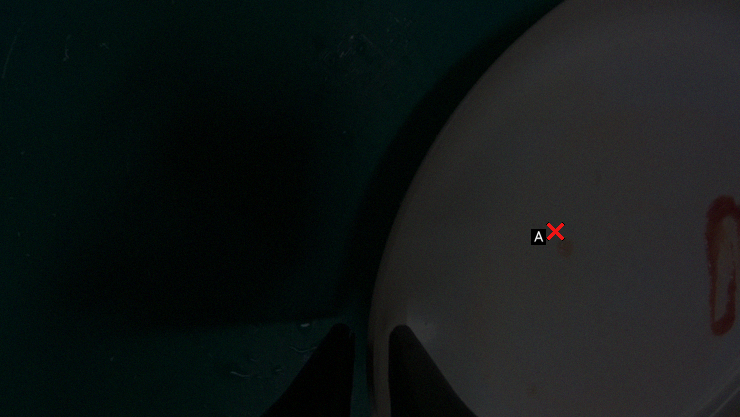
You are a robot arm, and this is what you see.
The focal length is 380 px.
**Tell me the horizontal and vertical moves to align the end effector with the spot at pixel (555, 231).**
5.5 centimetres right and 1.8 centimetres up, then it's aligned.

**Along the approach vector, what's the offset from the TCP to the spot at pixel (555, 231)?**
Around 2.5 centimetres to go.

